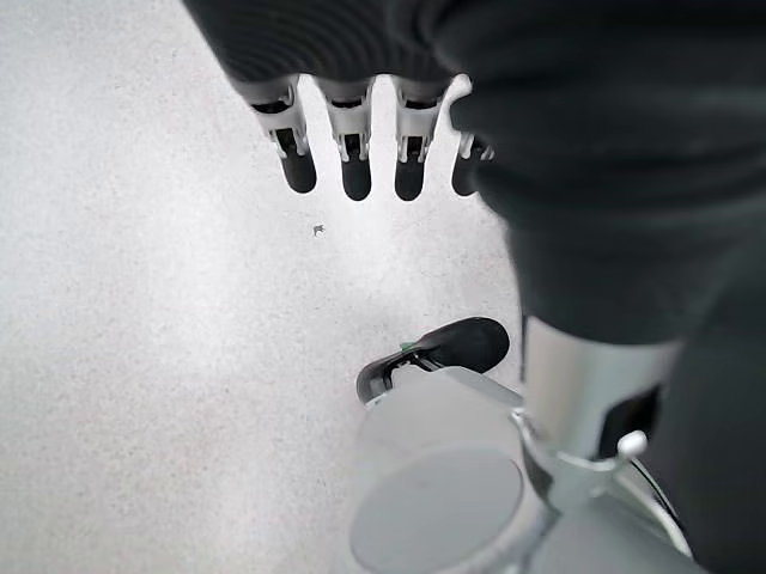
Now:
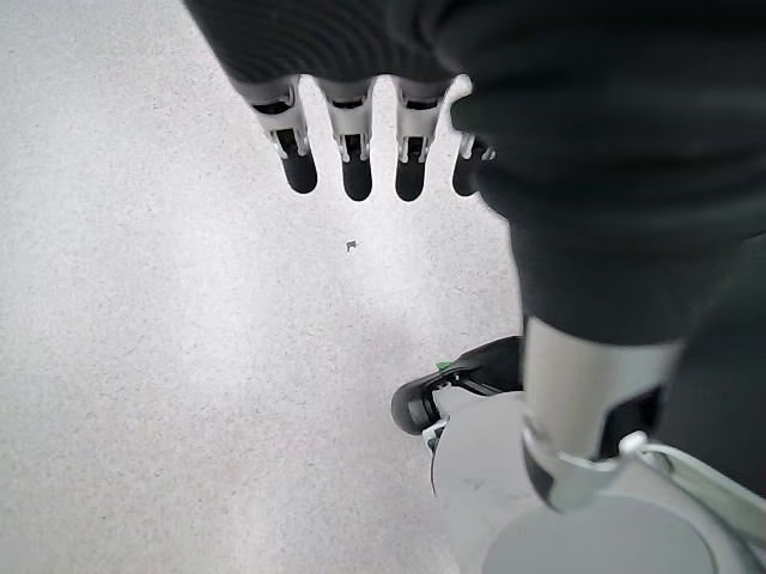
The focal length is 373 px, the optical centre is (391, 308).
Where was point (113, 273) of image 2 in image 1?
[79, 256]
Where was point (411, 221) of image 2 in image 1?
[377, 206]
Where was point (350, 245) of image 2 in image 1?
[317, 229]
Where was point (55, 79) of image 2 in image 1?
[15, 58]
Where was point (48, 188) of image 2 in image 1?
[11, 170]
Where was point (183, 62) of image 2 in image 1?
[145, 40]
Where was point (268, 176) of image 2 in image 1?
[234, 159]
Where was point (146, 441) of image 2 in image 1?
[119, 421]
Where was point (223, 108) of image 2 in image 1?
[186, 88]
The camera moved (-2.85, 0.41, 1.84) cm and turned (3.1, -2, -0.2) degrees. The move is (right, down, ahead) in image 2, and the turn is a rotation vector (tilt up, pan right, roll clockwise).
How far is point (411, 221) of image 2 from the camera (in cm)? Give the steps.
Same point in image 1: (377, 206)
Lens distortion: small
Corrected for the turn = (377, 206) rotated by (-3.1, 2, 0.2) degrees = (390, 227)
Parallax in x = 390 − 411 = -21 px
Pixels from centre = 390 − 391 = -1 px
Depth = (focal length × move right − pixels from centre × move ahead) ÷ parallax = (373 × (-2.85) − (-1) × 1.84) ÷ (-21) = (-1063.05 − (-1.84)) ÷ (-21) = -1061.21 ÷ (-21) = 50.5 cm
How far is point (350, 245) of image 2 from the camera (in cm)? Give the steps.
Same point in image 1: (317, 229)
Lens distortion: small
Corrected for the turn = (317, 229) rotated by (-3.1, 2, 0.2) degrees = (331, 250)
Parallax in x = 331 − 350 = -19 px
Pixels from centre = 331 − 391 = -60 px
Depth = (focal length × move right − pixels from centre × move ahead) ÷ parallax = (373 × (-2.85) − (-60) × 1.84) ÷ (-19) = (-1063.05 − (-110.4)) ÷ (-19) = -952.65 ÷ (-19) = 50.1 cm
